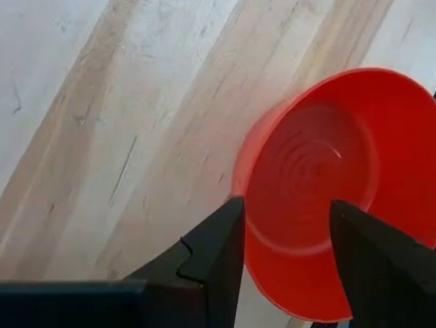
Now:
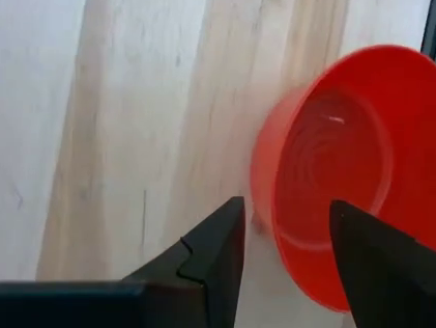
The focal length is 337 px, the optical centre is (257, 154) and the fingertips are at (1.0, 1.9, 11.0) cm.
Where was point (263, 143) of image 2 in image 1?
[255, 132]
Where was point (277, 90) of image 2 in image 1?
[286, 89]
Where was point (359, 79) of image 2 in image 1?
[361, 96]
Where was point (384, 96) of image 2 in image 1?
[383, 123]
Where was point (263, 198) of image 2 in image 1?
[240, 187]
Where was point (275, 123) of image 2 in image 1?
[270, 116]
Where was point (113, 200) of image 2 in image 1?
[103, 136]
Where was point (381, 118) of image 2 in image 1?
[374, 144]
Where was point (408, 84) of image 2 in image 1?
[408, 120]
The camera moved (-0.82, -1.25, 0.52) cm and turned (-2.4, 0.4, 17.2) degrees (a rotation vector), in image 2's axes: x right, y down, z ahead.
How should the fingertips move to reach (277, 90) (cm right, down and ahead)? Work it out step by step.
In image 1: (286, 89)
Lens distortion: small
Corrected for the turn = (286, 89) rotated by (2.4, -0.4, -17.2) degrees = (261, 69)
Disparity in y = 69 − 90 = -21 px
Pixels from centre = 69 − 154 = -85 px
Depth = (focal length × move down − pixels from centre × move ahead) / disparity = (337 × (-1.25) − (-85) × 0.52) / (-21) = (-421.25 − (-44.2)) / (-21) = -377.05 / (-21) = 18.0 cm
Right of the camera = (x − centre x) × depth / focal length = (277 − 257) × 18.0 / 337 = 1.1 cm
Down from the camera = (y − centre y) × depth / focal length = (90 − 154) × 18.0 / 337 = -3.4 cm
From the fingertips = (right, down, depth) − fingertips = (1.1, -3.4, 18.0) − (1.0, 1.9, 11.0) = (0.1, -5.3, 7.0) cm
Between the fingers? no
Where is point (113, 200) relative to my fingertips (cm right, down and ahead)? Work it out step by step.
In image 1: (103, 136)
Lens distortion: small
Corrected for the turn = (103, 136) rotated by (2.4, -0.4, -17.2) degrees = (100, 169)
Disparity in y = 169 − 200 = -31 px
Pixels from centre = 169 − 154 = 15 px
Depth = (focal length × move down − pixels from centre × move ahead) / disparity = (337 × (-1.25) − 15 × 0.52) / (-31) = (-421.25 − 7.8) / (-31) = -429.05 / (-31) = 13.8 cm
Right of the camera = (x − centre x) × depth / focal length = (113 − 257) × 13.8 / 337 = -5.9 cm
Down from the camera = (y − centre y) × depth / focal length = (200 − 154) × 13.8 / 337 = 1.9 cm
From the fingertips = (right, down, depth) − fingertips = (-5.9, 1.9, 13.8) − (1.0, 1.9, 11.0) = (-6.9, 0.0, 2.8) cm
Between the fingers? no
